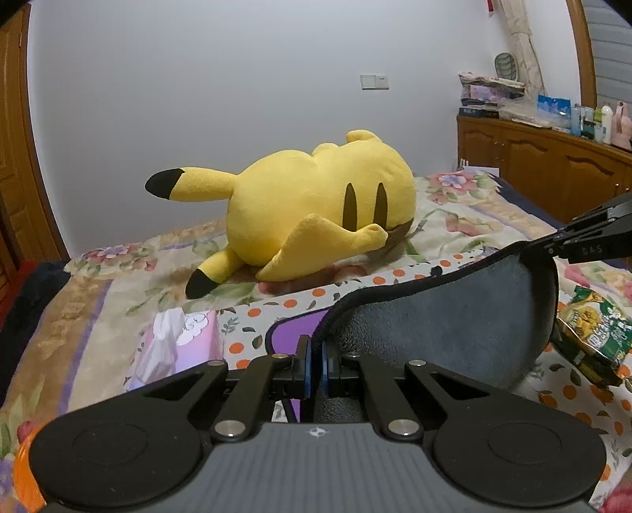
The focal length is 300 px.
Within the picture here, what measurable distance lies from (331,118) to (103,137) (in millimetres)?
1269

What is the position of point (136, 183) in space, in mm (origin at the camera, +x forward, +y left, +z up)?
(1316, 985, 488)

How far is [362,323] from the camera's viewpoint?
0.162 metres

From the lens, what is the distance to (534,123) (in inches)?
41.25

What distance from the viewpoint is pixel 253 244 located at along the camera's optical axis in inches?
19.86

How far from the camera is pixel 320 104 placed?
140.2 centimetres

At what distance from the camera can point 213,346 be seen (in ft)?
1.052

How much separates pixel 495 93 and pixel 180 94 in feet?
5.847

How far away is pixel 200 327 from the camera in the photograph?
32.7cm

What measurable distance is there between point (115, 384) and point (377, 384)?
16.42 inches

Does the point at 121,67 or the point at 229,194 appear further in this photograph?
the point at 121,67

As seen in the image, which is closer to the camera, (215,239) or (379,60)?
(215,239)

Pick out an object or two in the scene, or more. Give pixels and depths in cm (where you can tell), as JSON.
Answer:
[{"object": "pink tissue box", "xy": [177, 347]}, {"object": "big yellow plush", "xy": [316, 217], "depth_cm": 43.0}, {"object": "towel", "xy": [454, 320], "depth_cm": 19.4}, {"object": "green snack bag", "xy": [593, 336]}]

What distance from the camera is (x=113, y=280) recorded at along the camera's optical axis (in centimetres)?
57.1

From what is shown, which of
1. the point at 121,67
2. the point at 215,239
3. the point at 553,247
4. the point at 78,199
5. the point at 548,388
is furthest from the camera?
the point at 78,199

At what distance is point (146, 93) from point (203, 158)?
19.74 inches

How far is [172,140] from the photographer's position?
127.5 centimetres

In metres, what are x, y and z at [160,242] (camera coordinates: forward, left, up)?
(0.748, 0.451, 0.088)
